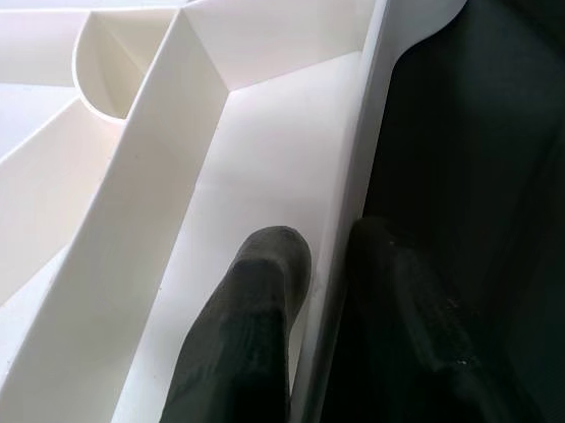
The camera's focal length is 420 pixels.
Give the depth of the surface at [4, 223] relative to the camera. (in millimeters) 140
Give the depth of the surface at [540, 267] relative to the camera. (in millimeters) 112
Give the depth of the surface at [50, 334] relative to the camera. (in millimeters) 96
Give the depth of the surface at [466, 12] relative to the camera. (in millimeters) 162
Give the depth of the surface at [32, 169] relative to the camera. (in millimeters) 141
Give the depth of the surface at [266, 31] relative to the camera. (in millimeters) 146
